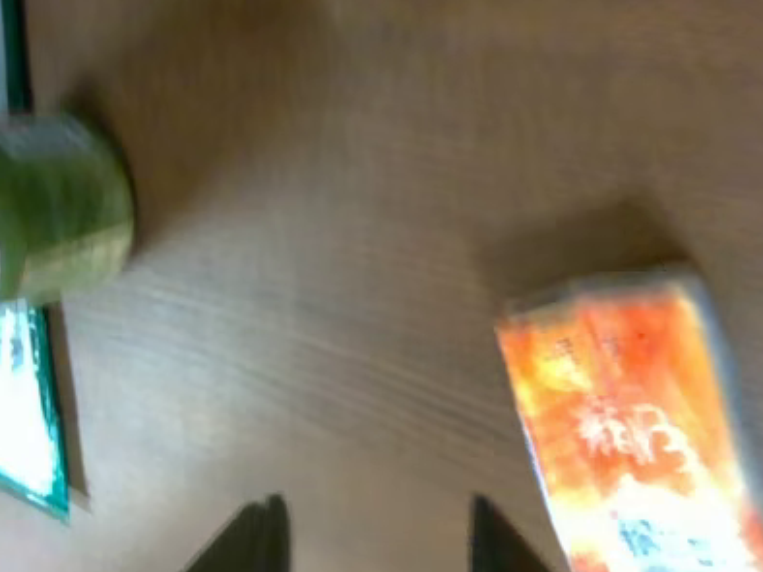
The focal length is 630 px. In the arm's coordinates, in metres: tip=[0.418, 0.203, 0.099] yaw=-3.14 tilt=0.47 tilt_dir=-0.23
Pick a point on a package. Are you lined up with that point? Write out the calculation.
Package: pixel (612, 348)
Going straight down, the gripper lands at: (502, 357)
Offset right in the image ≈ 0.026 m
Offset up in the image ≈ 0.009 m
Image right, in the arm's axes = (cos(yaw), sin(yaw)) = (cos(-3.14), sin(-3.14)) = (-1.000, -0.002)
Image up, in the arm's axes = (-sin(yaw), cos(yaw)) = (0.002, -1.000)
Move = offset right × image right + offset up × image up = 0.026 × (-1.000, -0.002) + 0.009 × (0.002, -1.000) = (-0.026, -0.009) m
New position = tip + move = (0.418, 0.203) + (-0.026, -0.009) = (0.392, 0.194) m
Distance to move = √((-0.026)² + (-0.009)²) = 0.028 m
Lined up (within 0.02 m)? 0.028 ≥ 0.02, so no
